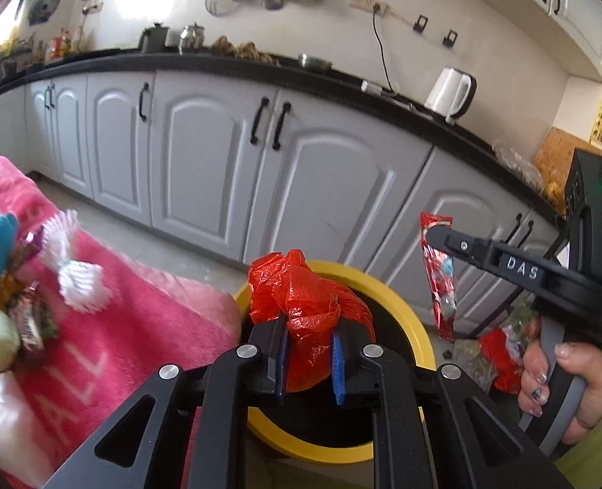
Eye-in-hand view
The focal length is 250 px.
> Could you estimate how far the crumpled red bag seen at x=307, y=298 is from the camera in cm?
approximately 10.5cm
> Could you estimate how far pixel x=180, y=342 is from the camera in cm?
approximately 16.8cm
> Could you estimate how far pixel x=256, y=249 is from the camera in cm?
approximately 83.2cm
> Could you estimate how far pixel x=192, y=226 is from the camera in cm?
approximately 83.7cm
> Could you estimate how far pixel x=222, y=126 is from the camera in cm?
approximately 60.1cm
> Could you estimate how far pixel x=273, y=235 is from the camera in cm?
approximately 78.3cm
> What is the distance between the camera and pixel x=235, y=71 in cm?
approximately 49.4cm
